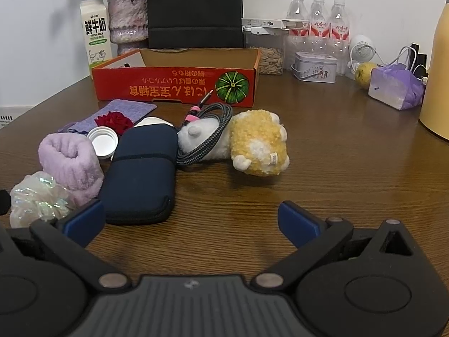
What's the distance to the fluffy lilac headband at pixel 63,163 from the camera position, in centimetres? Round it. 23 cm
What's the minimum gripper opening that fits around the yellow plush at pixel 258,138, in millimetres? 54 mm
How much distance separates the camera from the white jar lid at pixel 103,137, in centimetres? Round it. 34 cm
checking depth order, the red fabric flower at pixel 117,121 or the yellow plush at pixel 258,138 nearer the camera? the yellow plush
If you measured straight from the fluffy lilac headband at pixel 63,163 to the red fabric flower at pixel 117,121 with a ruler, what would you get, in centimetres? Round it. 13 cm
